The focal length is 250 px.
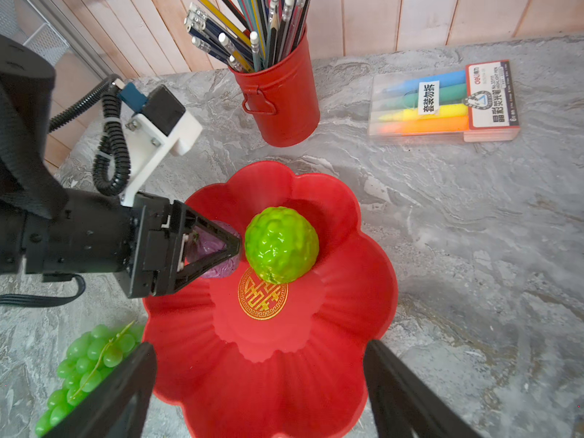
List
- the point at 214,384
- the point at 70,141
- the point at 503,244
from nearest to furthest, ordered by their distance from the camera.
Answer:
1. the point at 214,384
2. the point at 503,244
3. the point at 70,141

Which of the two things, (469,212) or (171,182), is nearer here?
(469,212)

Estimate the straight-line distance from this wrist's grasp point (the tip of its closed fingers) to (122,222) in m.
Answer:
0.133

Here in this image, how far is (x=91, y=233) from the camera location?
144 mm

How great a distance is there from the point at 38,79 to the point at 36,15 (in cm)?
65.7

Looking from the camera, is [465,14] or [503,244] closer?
[503,244]

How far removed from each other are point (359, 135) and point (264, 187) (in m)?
0.143

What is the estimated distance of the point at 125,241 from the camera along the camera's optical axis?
6.31 inches

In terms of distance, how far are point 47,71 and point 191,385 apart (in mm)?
243

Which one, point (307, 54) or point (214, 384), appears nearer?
point (214, 384)

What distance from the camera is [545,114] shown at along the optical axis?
0.942 feet

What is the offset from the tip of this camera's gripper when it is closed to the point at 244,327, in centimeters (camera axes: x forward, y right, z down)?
(16.9, -3.8, 6.1)

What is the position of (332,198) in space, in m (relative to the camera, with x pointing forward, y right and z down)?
(0.257, 0.038, -0.020)

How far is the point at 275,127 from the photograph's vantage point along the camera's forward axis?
1.061ft

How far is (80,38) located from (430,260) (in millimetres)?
836

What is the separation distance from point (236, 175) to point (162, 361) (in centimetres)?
20.0

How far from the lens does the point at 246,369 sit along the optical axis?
0.240 metres

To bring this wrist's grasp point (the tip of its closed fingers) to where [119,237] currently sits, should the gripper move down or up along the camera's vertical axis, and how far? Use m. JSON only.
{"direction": "up", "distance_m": 0.037}

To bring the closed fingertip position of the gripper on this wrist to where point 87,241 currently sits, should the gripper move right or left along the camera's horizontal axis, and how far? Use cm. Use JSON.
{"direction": "left", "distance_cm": 11.8}

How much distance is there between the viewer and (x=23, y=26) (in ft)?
1.421

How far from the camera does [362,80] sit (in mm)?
371

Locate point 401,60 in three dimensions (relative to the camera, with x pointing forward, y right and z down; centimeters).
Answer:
(36.6, 15.0, -20.8)

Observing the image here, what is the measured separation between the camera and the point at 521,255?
0.241m

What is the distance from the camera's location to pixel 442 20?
0.364 meters

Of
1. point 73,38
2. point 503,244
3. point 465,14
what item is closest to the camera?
point 503,244

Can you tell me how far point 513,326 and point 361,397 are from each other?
0.449ft

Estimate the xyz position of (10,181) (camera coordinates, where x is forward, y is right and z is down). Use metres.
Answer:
(0.104, -0.142, -0.018)
